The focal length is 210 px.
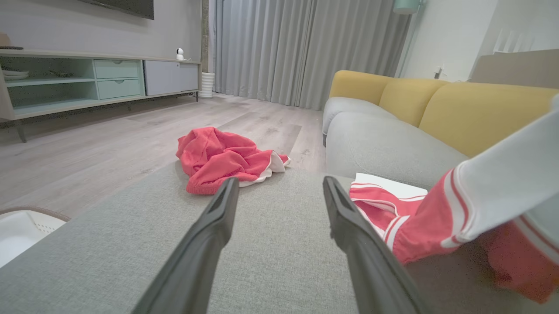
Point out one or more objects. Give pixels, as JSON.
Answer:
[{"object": "lifted garment", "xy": [419, 218]}]

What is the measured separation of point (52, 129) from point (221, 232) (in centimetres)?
203.5

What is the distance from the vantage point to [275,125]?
2255 mm

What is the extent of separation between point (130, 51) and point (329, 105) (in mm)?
2064

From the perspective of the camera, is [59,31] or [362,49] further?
[362,49]

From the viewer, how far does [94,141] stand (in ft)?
4.301

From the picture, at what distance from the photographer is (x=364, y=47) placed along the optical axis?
125.04 inches

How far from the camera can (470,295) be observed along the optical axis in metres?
0.216

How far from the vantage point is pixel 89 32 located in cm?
166.4

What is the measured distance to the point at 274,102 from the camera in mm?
3727

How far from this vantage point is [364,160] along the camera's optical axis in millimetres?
684

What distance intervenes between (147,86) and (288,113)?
1.713m

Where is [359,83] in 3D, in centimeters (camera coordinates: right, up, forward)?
(96.5, 100.3, 257.4)

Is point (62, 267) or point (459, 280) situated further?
point (459, 280)

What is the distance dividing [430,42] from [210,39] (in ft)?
9.932

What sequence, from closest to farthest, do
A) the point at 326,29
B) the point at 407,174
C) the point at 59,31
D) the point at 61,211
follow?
the point at 407,174 → the point at 61,211 → the point at 59,31 → the point at 326,29

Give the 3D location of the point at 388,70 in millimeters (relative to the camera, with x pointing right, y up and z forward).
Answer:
(1672, 1479, 3238)

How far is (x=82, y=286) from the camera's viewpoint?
18.9 centimetres
